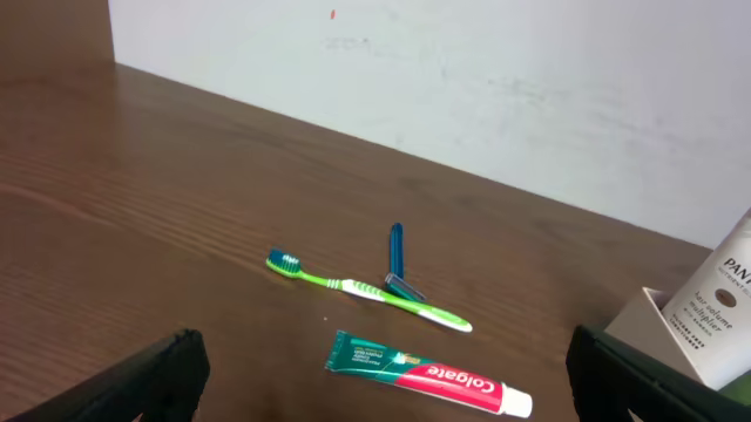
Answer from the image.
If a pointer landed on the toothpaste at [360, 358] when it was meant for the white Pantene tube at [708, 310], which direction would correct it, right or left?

right

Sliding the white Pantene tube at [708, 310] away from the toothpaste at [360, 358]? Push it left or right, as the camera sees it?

right

